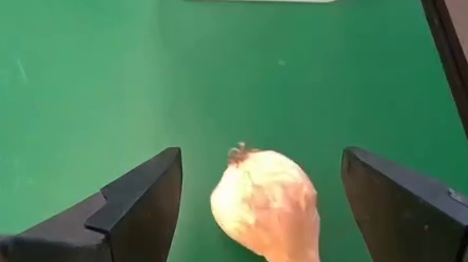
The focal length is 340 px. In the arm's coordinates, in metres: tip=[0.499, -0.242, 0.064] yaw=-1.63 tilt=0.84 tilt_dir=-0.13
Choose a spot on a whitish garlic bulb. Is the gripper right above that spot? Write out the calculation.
Whitish garlic bulb: at (267, 214)
Going straight down, the gripper lands at: (254, 183)
Gap right in the picture: about 0.004 m
Gap up in the picture: about -0.011 m
Picture right, in the arm's axes = (cos(yaw), sin(yaw)) = (cos(-1.63), sin(-1.63)) = (-0.059, -0.998)
Picture up, in the arm's axes = (-sin(yaw), cos(yaw)) = (0.998, -0.059)
Move = gap right * picture right + gap up * picture up = 0.004 * (-0.059, -0.998) + (-0.011) * (0.998, -0.059) = (-0.011, -0.003) m
Target = tip + move = (0.499, -0.242) + (-0.011, -0.003) = (0.488, -0.245) m
Distance to move = sqrt((-0.011)^2 + (-0.003)^2) = 0.011 m
Lined up (within 0.02 m)? 0.011 < 0.02, so yes
